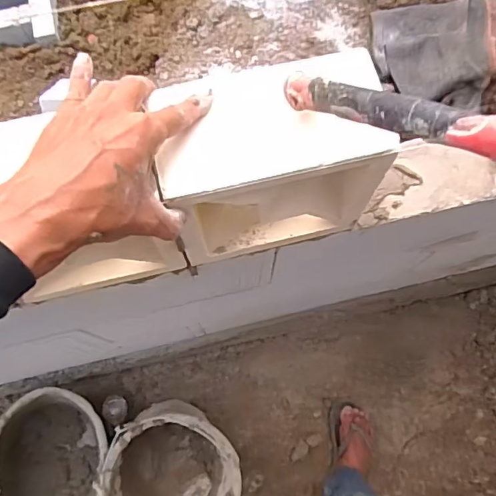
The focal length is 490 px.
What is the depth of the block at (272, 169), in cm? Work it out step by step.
Endpoints: (162, 191), (398, 135)
Real size ≈ 24.5 cm
Size in pixels = √((398 - 162)² + (191 - 135)²) = 243 px
Distance = focal length · real size / size in pixels = 490 · 24.5 / 243 = 49.4 cm
